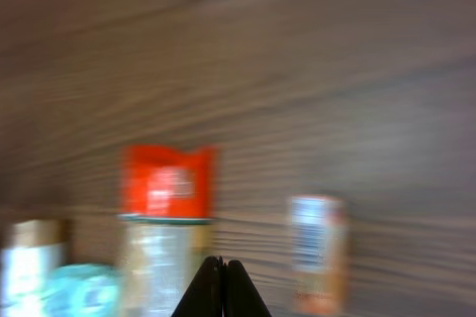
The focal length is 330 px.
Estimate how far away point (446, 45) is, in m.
0.236
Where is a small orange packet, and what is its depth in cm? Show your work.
Pixel: (168, 182)
Endpoints: (125, 180), (210, 183)
Size in the image = √((210 − 125)² + (183 − 180)²) = 85 px
Real size ≈ 7.3 cm
Distance = focal length × real size / size in the image = 330 × 7.3 / 85 = 28.3 cm
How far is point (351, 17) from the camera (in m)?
0.265
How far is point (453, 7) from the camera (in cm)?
23.8
